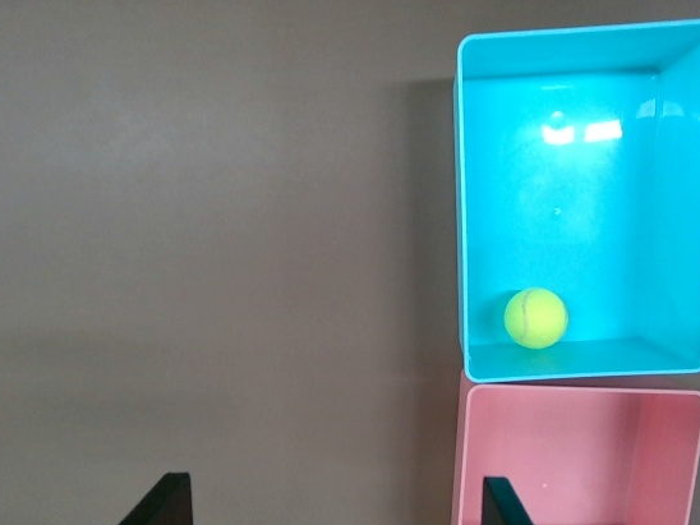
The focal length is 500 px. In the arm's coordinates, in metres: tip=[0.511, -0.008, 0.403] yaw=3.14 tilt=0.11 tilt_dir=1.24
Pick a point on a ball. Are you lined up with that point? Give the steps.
Ball: at (537, 319)
Going straight down, the gripper lands at: (371, 287)
Offset right in the picture ≈ 0.167 m
Offset up in the picture ≈ -0.029 m
Picture right, in the arm's axes = (cos(yaw), sin(yaw)) = (cos(3.14), sin(3.14)) = (-1.000, 0.002)
Picture up, in the arm's axes = (-sin(yaw), cos(yaw)) = (-0.002, -1.000)
Move = offset right * picture right + offset up * picture up = 0.167 * (-1.000, 0.002) + (-0.029) * (-0.002, -1.000) = (-0.167, 0.029) m
Target = tip + move = (0.511, -0.008) + (-0.167, 0.029) = (0.344, 0.021) m
Length of the move = sqrt((-0.167)^2 + 0.029^2) = 0.169 m
Lined up (within 0.02 m)? 0.169 >= 0.02, so no
